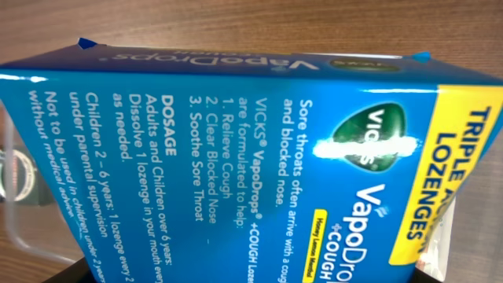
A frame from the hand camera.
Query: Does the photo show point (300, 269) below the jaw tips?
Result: yes
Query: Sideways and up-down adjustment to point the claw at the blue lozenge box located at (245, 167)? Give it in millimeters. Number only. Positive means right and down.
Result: [0, -47]
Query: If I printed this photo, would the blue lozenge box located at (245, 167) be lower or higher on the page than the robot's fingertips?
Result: higher
